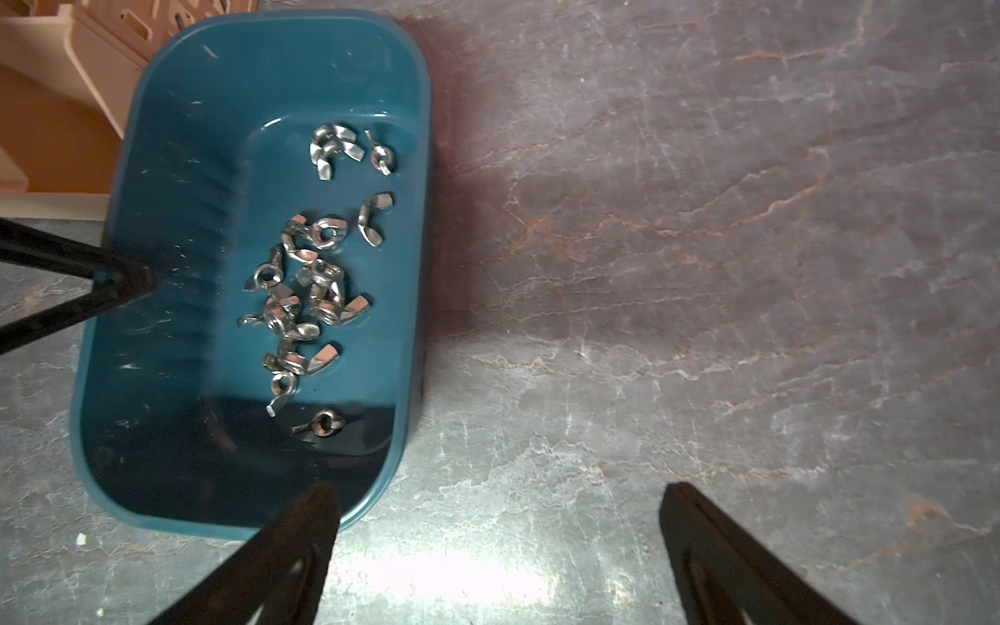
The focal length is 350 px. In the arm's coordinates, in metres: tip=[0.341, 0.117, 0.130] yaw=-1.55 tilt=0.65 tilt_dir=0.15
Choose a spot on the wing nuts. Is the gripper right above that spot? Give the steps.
Wing nuts: pixel (325, 311)
Where the gripper would land: (515, 435)
Offset right in the image ≈ -0.117 m
Offset up in the image ≈ 0.068 m
Image right, in the arm's axes = (cos(yaw), sin(yaw)) = (cos(-1.55), sin(-1.55)) = (0.021, -1.000)
Image up, in the arm's axes = (-sin(yaw), cos(yaw)) = (1.000, 0.021)
Move = offset right * image right + offset up * image up = -0.117 * (0.021, -1.000) + 0.068 * (1.000, 0.021) = (0.066, 0.118) m
Goal = tip + move = (0.341, 0.117) + (0.066, 0.118) = (0.407, 0.235) m
Length of the move = sqrt(0.066^2 + 0.118^2) = 0.135 m
Lined up (within 0.02 m)? 0.135 >= 0.02, so no
